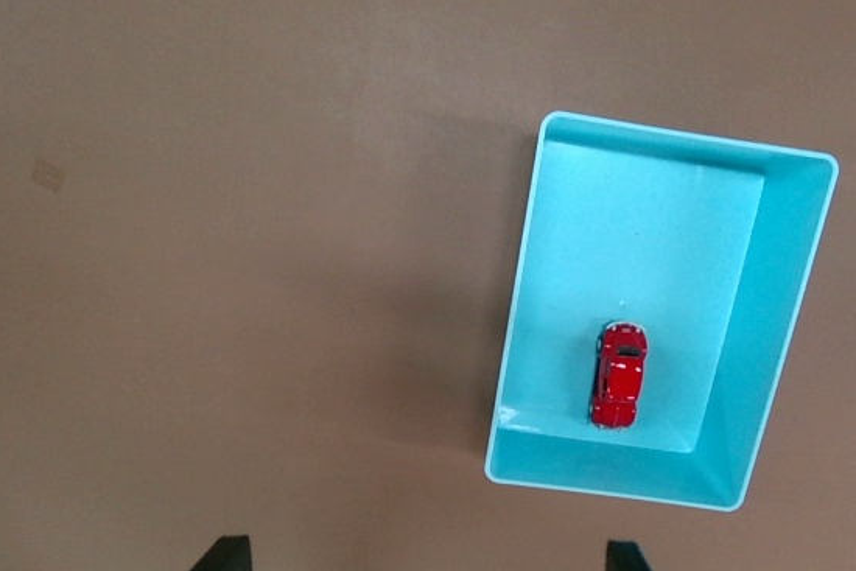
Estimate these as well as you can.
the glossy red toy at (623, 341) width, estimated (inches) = 1.7
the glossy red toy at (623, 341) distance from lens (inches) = 22.8
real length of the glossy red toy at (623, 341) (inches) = 4.0
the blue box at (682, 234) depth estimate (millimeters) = 584
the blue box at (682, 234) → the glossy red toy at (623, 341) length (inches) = 4.7
